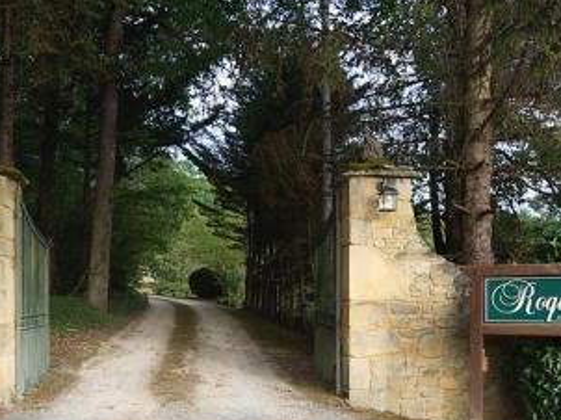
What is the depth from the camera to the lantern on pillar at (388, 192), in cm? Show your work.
Edges: (387, 177), (388, 212)
Real size parallel to the image plane ≈ 36.3 cm
Size in the image = √((388 − 387)² + (212 − 177)²) = 35 px
Focal length ≈ 730 px
Depth = focal length × real size / size in the image = 730 × 36.3 / 35 = 757.1 cm
